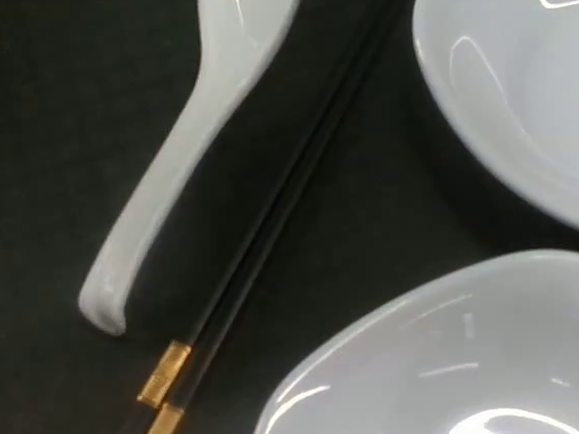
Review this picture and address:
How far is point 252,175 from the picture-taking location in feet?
1.00

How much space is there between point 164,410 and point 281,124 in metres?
0.10

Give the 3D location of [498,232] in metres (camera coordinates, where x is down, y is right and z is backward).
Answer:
(0.005, 0.065, -0.287)

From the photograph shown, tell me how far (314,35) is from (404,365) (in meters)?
0.13

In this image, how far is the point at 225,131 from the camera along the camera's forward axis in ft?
1.02

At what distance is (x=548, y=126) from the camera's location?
297 mm

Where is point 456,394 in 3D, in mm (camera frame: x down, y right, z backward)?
(49, 46, -252)

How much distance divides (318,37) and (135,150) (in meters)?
0.07

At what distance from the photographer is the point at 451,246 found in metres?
0.29

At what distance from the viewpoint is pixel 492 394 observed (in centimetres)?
25.3

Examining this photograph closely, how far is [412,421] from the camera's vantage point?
24.9cm

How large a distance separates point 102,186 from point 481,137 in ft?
0.40

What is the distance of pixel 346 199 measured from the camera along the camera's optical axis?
0.30 metres

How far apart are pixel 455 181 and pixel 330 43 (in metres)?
0.07

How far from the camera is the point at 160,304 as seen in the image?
0.29 m

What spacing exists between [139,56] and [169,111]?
0.03 metres

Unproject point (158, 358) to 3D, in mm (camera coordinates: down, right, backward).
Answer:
(42, -39, -278)

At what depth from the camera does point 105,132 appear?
314 millimetres
